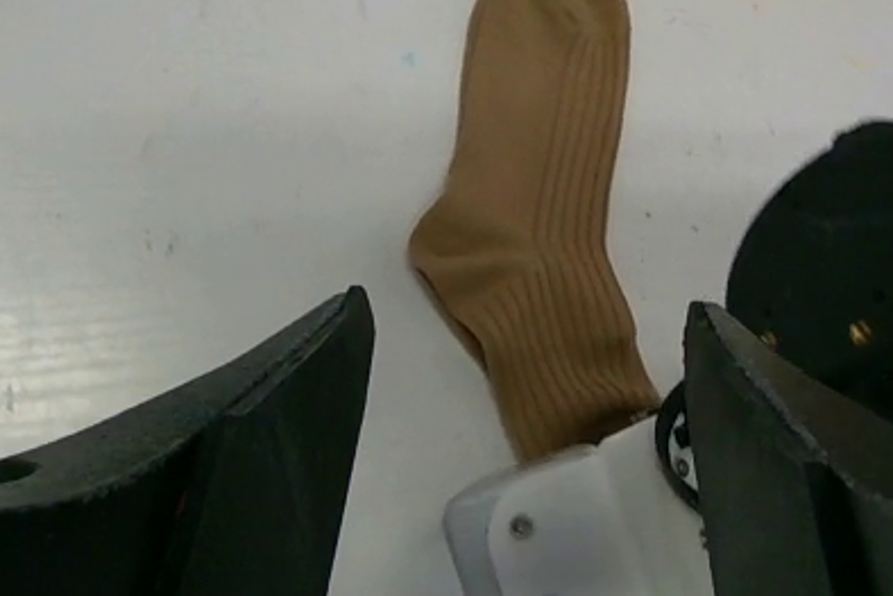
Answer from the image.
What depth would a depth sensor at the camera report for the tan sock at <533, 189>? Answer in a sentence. I'd estimate 39 cm.
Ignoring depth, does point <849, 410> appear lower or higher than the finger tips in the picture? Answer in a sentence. Point <849, 410> is lower in the picture.
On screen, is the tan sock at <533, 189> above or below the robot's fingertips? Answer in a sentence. In the 2D image, the tan sock at <533, 189> is above the robot's fingertips.
